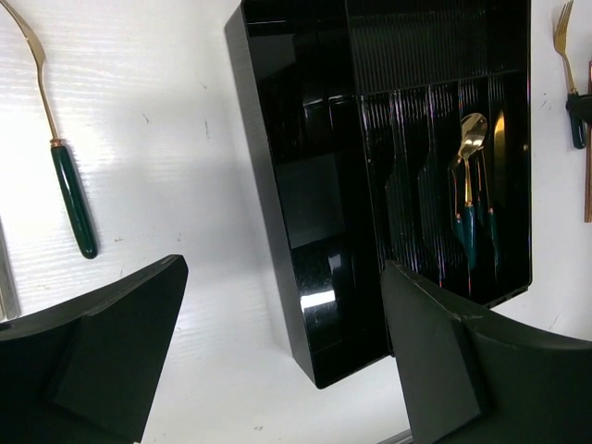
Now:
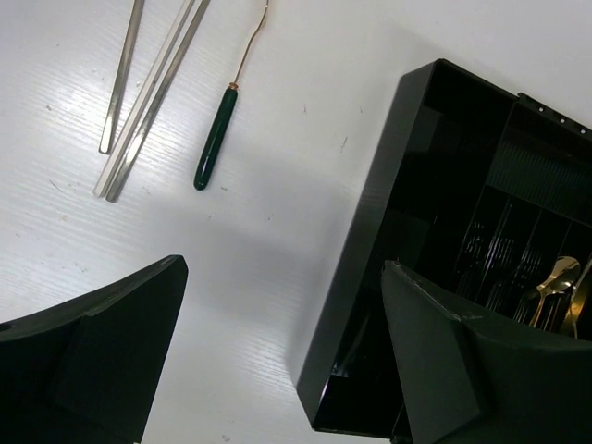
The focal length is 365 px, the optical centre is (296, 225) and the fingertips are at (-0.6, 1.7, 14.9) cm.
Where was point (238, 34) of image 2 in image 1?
[22, 81]
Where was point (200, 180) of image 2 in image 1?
[86, 248]
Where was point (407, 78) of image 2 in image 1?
[229, 25]
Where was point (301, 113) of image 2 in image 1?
[145, 124]
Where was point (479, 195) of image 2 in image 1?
[359, 111]
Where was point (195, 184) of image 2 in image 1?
[84, 254]
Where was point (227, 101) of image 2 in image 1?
[59, 161]
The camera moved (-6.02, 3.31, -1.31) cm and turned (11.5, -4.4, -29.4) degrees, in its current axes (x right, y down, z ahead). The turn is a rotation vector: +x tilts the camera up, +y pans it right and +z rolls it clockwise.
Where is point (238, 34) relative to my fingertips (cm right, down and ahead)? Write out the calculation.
In image 1: (22, 81)
Lens distortion: small
With the camera's turn undone = (22, 81) rotated by (-11.5, 4.4, 29.4) degrees = (157, 69)
Disparity in x = 157 - 238 = -81 px
Pixels from centre = 157 - 296 = -139 px
Depth = (focal length · move right - pixels from centre · move ahead) / disparity = (365 · (-6.02) - (-139) · (-1.31)) / (-81) = (-2197.3 - 182.09) / (-81) = -2379.39 / (-81) = 29.4 cm
Right of the camera = (x - centre x) · depth / focal length = (238 - 296) · 29.4 / 365 = -4.7 cm
Down from the camera = (y - centre y) · depth / focal length = (34 - 225) · 29.4 / 365 = -15.4 cm
From the fingertips = (right, down, depth) - fingertips = (-4.7, -15.4, 29.4) - (-0.6, 1.7, 14.9) = (-4.1, -17.1, 14.5) cm
Between the fingers? no
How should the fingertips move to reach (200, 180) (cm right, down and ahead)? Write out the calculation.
In image 1: (86, 248)
Lens distortion: small
With the camera's turn undone = (86, 248) rotated by (-11.5, 4.4, 29.4) degrees = (117, 221)
Disparity in x = 117 - 200 = -83 px
Pixels from centre = 117 - 296 = -179 px
Depth = (focal length · move right - pixels from centre · move ahead) / disparity = (365 · (-6.02) - (-179) · (-1.31)) / (-83) = (-2197.3 - 234.49) / (-83) = -2431.79 / (-83) = 29.3 cm
Right of the camera = (x - centre x) · depth / focal length = (200 - 296) · 29.3 / 365 = -7.7 cm
Down from the camera = (y - centre y) · depth / focal length = (180 - 225) · 29.3 / 365 = -3.6 cm
From the fingertips = (right, down, depth) - fingertips = (-7.7, -3.6, 29.3) - (-0.6, 1.7, 14.9) = (-7.1, -5.3, 14.4) cm
Between the fingers? no
